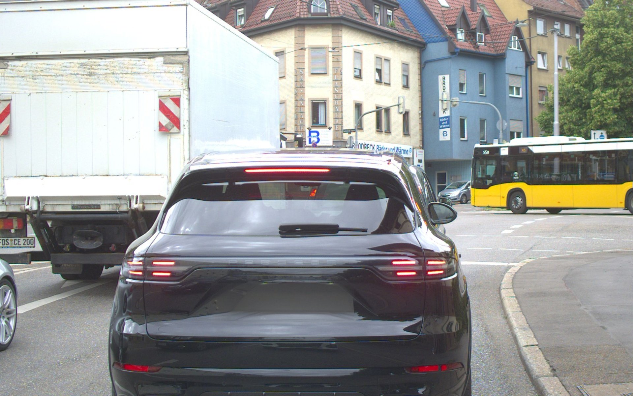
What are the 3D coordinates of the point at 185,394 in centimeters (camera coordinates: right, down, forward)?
(-64, 99, 560)

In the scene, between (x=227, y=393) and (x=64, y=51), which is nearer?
(x=227, y=393)

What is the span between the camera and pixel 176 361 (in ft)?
18.4

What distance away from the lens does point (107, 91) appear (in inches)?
523

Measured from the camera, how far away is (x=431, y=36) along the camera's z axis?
78.8 metres

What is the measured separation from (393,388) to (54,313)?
293 inches

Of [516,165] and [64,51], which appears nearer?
[64,51]

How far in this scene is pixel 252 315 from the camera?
5.52 metres

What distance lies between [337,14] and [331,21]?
737 millimetres

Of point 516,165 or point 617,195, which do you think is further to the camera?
point 516,165

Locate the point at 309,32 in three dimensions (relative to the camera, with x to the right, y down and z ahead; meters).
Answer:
(-0.28, -9.82, 69.03)

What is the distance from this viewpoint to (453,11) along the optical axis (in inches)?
3142

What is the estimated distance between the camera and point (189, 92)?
43.1 ft

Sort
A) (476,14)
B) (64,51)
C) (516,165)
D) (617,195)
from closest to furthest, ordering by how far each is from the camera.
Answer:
1. (64,51)
2. (617,195)
3. (516,165)
4. (476,14)

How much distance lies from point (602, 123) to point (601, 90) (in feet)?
8.47

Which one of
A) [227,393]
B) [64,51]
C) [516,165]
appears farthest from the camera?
[516,165]

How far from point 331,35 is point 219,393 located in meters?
64.4

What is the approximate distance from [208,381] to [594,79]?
61822 millimetres

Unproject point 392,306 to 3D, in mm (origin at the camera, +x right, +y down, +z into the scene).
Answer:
(390, 558, 5636)

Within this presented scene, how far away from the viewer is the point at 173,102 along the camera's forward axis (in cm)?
1301

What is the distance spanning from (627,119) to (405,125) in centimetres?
1706

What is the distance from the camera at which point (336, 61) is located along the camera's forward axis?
227ft

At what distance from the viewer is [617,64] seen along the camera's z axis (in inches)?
2516
